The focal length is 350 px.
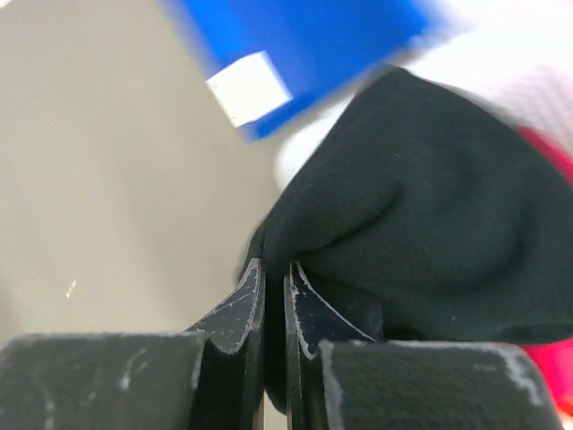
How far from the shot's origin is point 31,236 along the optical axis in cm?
46.5

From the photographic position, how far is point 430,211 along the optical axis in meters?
0.206

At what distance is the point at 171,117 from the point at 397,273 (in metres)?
0.361

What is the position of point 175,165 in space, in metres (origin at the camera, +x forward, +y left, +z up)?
(0.440, 0.140, 0.066)

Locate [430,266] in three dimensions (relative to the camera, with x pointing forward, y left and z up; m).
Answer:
(0.200, -0.082, -0.028)

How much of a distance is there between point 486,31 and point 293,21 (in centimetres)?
22.5

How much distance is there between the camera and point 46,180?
18.33 inches

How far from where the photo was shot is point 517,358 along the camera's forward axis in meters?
0.034

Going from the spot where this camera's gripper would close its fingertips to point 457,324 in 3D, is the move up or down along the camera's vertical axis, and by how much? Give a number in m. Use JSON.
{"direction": "down", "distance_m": 0.041}

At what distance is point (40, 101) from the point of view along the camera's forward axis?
1.550 ft

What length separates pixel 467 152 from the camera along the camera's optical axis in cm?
23.1

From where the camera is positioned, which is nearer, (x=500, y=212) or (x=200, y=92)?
(x=500, y=212)

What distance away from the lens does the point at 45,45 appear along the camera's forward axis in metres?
0.475

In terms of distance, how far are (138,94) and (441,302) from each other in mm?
431

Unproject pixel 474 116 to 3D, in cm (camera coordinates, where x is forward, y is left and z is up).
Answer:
(24.5, -13.3, 7.2)

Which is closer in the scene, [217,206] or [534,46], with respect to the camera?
[534,46]

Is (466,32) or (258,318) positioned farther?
(466,32)

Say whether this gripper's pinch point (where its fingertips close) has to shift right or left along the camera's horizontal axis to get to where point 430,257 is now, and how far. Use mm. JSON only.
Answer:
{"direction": "right", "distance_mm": 86}

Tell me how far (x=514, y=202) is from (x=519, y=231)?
1.9 centimetres

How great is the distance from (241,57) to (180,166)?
0.153m

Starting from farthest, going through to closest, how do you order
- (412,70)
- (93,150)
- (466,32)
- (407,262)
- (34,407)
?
(93,150)
(466,32)
(412,70)
(407,262)
(34,407)

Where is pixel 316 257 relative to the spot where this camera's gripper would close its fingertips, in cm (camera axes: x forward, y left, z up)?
(1.8, -1.8, 0.1)

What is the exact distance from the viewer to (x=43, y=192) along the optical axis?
18.33 inches

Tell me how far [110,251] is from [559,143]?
1.651ft

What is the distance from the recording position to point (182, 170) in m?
0.438

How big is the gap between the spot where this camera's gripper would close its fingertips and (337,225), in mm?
40

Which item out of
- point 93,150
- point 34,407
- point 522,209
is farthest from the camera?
point 93,150
